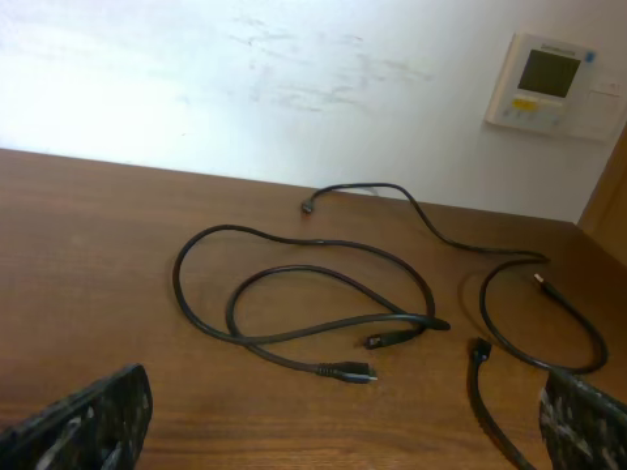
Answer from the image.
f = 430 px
farther object (the point at (397, 316) | the point at (514, 239)) = point at (514, 239)
farther object (the point at (307, 110) | the point at (29, 406)) = point at (307, 110)
farther object (the point at (321, 141) | the point at (42, 422)) = point at (321, 141)
range to the point at (448, 371) (meters) = 0.348
